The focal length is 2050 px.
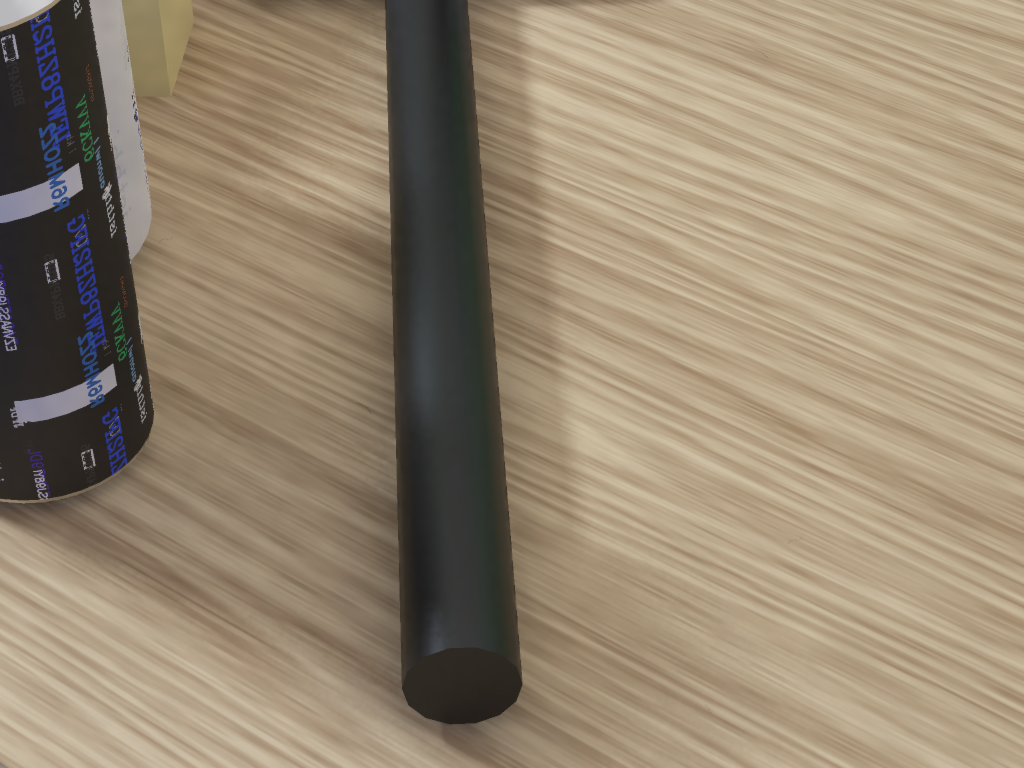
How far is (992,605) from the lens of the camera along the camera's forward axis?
0.459 metres

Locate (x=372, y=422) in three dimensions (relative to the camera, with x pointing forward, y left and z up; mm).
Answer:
(503, 34, -9)

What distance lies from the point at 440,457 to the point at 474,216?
0.094m

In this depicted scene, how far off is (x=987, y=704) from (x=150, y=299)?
9.38 inches

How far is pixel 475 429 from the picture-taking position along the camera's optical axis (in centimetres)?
46.6

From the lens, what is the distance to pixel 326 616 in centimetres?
45.6

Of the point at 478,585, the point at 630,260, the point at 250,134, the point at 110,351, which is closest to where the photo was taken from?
the point at 478,585

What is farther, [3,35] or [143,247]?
[143,247]

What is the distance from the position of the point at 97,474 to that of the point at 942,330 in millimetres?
216

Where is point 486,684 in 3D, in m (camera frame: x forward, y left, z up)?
(0.424, 0.005, -0.062)

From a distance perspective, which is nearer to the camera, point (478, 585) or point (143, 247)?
point (478, 585)

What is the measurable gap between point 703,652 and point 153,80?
0.260 meters

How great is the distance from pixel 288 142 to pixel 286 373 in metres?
0.100

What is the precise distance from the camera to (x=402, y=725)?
1.423 ft

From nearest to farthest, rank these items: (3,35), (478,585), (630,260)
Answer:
1. (3,35)
2. (478,585)
3. (630,260)

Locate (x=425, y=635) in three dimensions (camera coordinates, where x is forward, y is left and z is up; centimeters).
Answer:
(42.2, 1.8, -5.2)

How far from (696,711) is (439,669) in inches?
2.26

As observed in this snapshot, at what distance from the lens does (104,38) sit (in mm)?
499

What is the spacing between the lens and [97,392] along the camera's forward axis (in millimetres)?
465

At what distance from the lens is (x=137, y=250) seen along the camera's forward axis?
0.543 metres

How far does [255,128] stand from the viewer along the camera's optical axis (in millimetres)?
596

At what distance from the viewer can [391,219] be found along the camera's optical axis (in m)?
0.540
